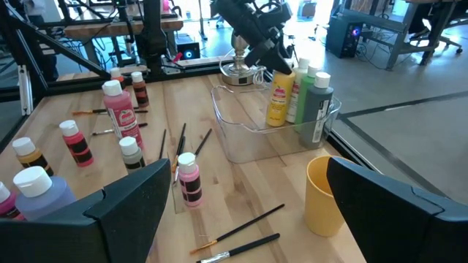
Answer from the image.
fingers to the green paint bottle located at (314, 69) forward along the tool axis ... 403mm
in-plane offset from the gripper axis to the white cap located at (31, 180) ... left: 222mm; down: 80mm
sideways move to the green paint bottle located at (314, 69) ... right: 156mm
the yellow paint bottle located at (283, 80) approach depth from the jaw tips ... 429mm
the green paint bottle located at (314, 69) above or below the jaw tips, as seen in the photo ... above
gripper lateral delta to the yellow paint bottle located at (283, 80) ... right: 99mm
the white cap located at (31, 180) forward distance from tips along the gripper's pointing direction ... 117mm
